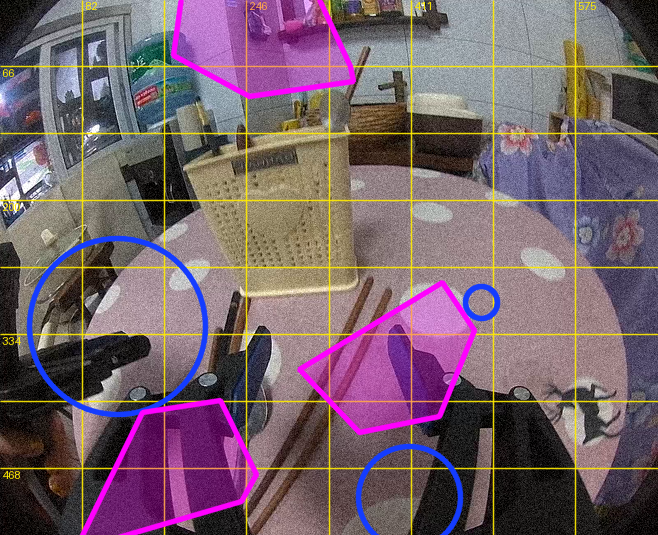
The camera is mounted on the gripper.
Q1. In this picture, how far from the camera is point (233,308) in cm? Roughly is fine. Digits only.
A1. 25

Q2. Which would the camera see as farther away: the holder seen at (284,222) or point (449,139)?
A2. point (449,139)

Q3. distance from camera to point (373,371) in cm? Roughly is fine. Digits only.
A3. 18

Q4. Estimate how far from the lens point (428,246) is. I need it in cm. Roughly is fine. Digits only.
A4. 30

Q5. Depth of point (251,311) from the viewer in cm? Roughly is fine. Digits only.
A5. 25

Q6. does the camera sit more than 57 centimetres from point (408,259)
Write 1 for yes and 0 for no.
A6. 0

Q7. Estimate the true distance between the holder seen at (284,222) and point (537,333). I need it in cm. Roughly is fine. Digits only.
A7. 26

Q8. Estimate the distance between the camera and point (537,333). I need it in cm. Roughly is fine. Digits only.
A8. 17

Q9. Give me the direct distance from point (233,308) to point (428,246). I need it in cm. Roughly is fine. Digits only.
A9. 24

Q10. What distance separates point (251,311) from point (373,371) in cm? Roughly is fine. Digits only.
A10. 14

